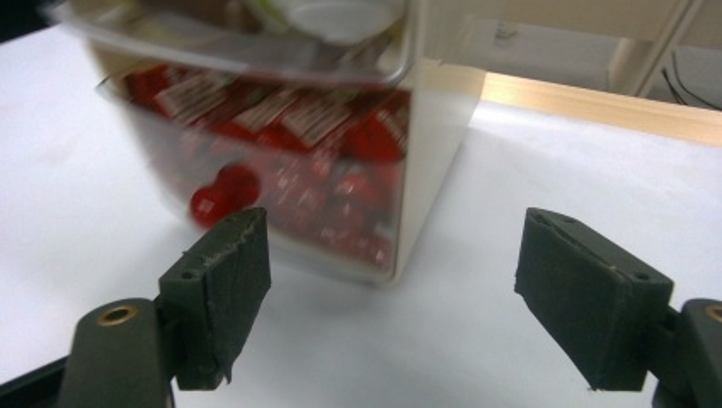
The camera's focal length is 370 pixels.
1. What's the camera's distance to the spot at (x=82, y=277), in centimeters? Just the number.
17.6
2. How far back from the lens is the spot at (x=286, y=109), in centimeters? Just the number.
14.1
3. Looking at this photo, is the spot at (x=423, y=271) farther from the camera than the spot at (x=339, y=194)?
Yes
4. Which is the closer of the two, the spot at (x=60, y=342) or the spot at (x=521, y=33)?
spot at (x=60, y=342)
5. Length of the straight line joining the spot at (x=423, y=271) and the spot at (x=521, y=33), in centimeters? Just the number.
225.8
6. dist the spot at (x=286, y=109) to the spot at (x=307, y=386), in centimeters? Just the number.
10.5
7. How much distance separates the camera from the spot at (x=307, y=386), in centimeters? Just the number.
13.9
